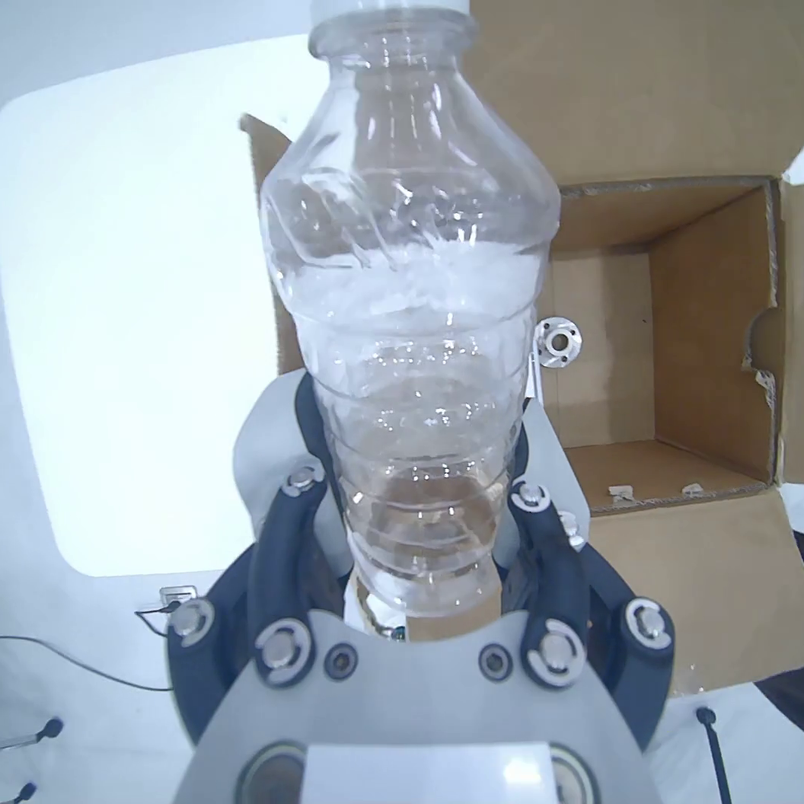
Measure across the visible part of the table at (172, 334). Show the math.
Physical span ~ 59.6 cm
Opposite edges: (154, 61), (189, 571)
Apparent span = sqrt((189 - 154)**2 + (571 - 61)**2) = 511 px
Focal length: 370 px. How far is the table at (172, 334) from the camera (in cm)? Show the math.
Distance from the camera = focal length * physical span / apparent span = 370 * 59.6 / 511 = 43.2 cm
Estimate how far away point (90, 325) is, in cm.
40.2
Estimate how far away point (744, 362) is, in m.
0.282
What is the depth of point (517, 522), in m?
0.088
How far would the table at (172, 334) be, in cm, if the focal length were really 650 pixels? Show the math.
Distance from the camera = focal length * physical span / apparent span = 650 * 59.6 / 511 = 75.8 cm
